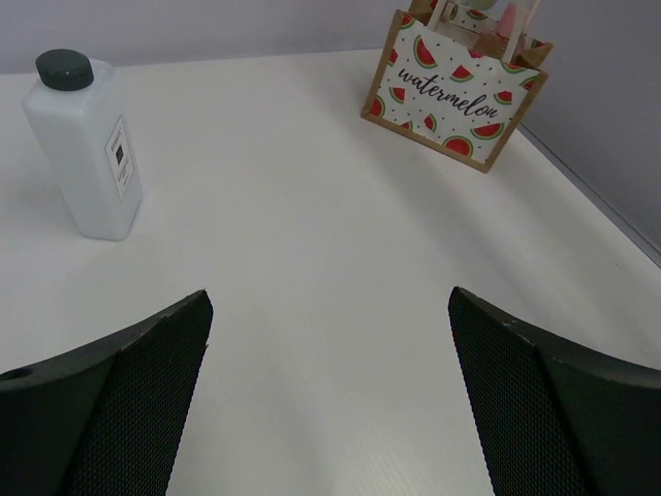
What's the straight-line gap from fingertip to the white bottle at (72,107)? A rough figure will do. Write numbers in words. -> twenty-five centimetres
